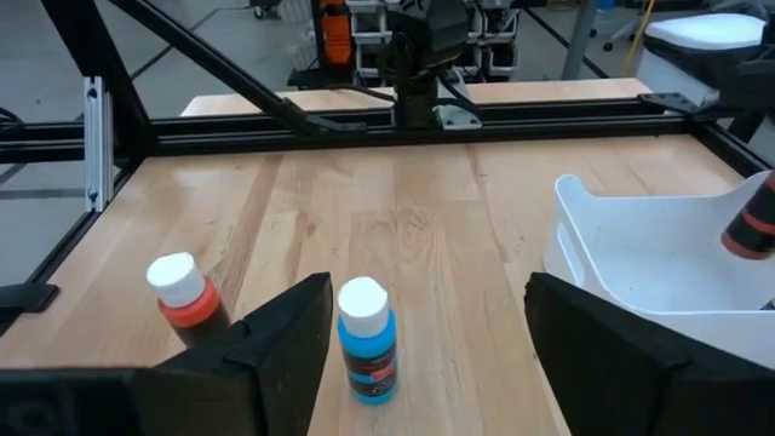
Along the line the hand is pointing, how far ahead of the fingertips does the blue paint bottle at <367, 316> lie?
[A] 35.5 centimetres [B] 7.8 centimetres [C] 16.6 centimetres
[B] 7.8 centimetres

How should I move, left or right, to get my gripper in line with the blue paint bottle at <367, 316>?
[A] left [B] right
[A] left

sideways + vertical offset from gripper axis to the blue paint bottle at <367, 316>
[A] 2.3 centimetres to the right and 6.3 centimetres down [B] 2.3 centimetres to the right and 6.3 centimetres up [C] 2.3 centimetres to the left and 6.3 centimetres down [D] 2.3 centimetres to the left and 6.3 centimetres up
[C] 2.3 centimetres to the left and 6.3 centimetres down

